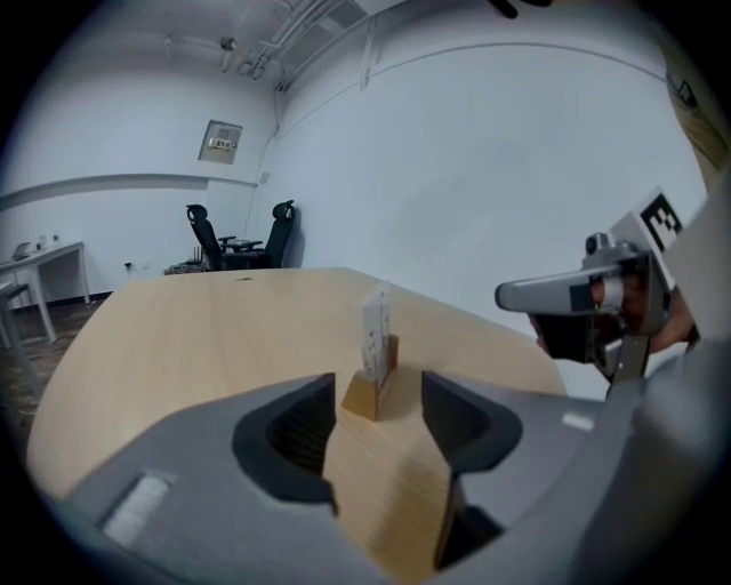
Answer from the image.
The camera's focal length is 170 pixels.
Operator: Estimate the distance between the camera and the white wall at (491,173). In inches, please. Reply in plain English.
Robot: Depth: 18.8 inches.
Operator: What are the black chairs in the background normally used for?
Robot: They are normally used for sitting on, often while working at a desk.
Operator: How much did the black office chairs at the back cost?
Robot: I can't tell their price from the photo.
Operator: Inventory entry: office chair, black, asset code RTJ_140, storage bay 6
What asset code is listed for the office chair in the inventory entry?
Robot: RTJ_140
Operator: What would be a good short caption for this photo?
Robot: Gripper over a wooden table
